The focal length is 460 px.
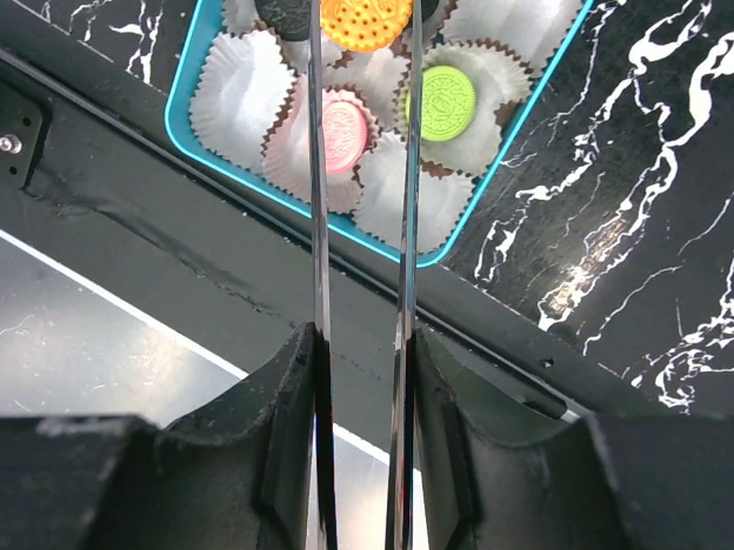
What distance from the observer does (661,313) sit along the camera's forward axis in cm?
32.1

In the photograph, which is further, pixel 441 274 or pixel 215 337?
pixel 215 337

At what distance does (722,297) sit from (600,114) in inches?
6.10

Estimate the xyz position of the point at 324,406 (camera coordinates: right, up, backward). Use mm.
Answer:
(-12, -37, -132)

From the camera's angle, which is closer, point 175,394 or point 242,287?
point 242,287

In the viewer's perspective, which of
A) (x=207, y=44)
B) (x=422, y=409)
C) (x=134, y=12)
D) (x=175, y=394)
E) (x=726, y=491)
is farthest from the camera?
(x=175, y=394)

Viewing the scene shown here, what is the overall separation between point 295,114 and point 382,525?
0.356 m

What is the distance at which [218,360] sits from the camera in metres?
0.380

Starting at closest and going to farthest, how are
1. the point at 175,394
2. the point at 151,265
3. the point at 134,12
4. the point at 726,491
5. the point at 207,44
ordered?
the point at 726,491 → the point at 207,44 → the point at 134,12 → the point at 151,265 → the point at 175,394

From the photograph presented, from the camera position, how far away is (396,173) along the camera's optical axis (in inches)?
11.48

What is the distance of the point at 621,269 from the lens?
0.314 metres

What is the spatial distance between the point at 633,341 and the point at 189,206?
0.339m

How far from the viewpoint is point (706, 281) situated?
309mm

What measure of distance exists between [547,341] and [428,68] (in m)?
0.211

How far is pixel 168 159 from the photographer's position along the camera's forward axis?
1.100 ft

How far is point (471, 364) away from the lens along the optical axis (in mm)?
352

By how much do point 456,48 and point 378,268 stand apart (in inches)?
6.08

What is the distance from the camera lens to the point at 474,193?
28.2 cm

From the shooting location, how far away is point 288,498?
0.305ft

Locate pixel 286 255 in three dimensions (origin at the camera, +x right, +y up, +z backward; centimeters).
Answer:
(-6.0, 1.4, -34.3)

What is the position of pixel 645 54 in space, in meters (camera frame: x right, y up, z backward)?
(0.167, 0.132, -0.271)

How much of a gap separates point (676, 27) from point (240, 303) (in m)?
0.339

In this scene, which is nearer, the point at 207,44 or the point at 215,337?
the point at 207,44
